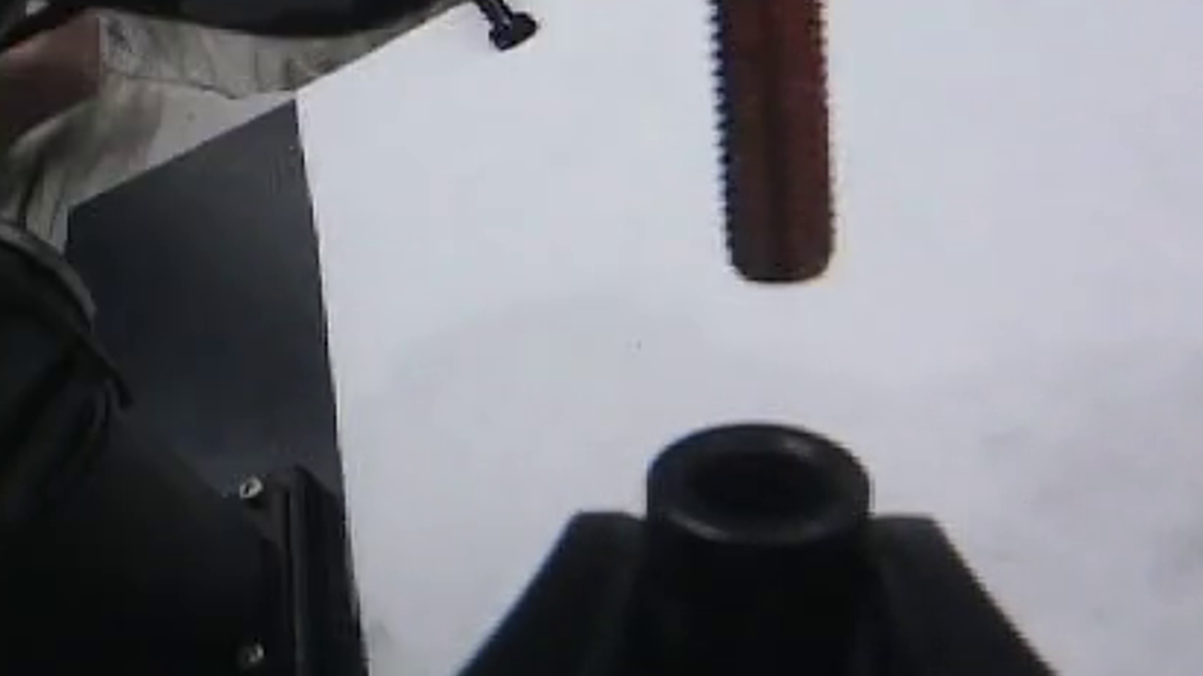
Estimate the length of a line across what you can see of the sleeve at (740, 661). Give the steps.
True size ~ 1.5 cm
Opposite edges: (661, 658), (857, 666)
Size in pixels = sqrt((857 - 661)**2 + (666 - 658)**2) = 196 px
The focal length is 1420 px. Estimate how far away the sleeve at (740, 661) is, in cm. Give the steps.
Distance = focal length * true size / size in pixels = 1420 * 1.5 / 196 = 10.9 cm
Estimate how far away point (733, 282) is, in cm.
50.1
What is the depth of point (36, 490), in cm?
38.8
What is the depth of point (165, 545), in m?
0.427
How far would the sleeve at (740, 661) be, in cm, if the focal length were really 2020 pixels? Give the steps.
Distance = focal length * true size / size in pixels = 2020 * 1.5 / 196 = 15.5 cm
